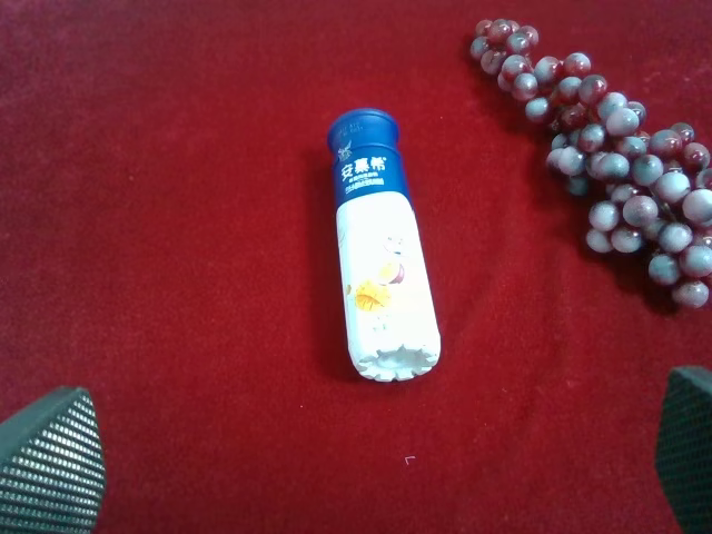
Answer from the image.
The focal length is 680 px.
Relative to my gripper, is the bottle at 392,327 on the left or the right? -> right
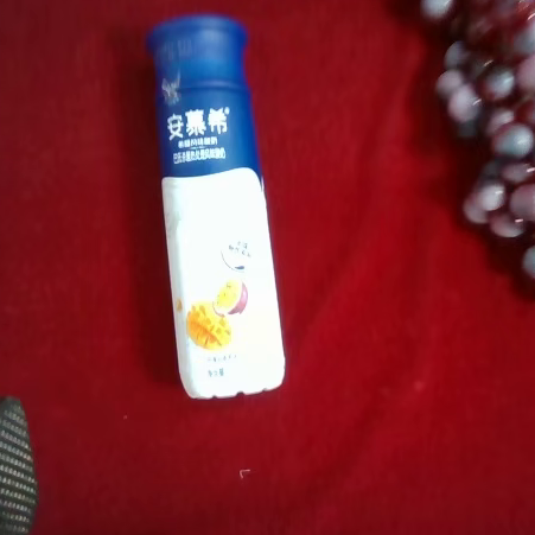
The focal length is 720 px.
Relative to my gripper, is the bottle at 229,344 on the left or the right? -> left
